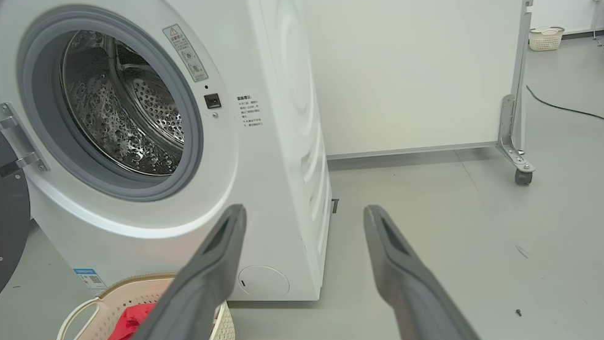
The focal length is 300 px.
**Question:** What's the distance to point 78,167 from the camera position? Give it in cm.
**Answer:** roughly 55.7 cm

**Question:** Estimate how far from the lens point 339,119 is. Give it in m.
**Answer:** roughly 1.107 m

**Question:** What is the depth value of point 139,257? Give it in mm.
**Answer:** roughly 619 mm

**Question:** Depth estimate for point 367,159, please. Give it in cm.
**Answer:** roughly 130.5 cm

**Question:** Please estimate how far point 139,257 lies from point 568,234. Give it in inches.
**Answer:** roughly 39.8 in

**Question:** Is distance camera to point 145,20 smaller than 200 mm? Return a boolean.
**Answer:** false

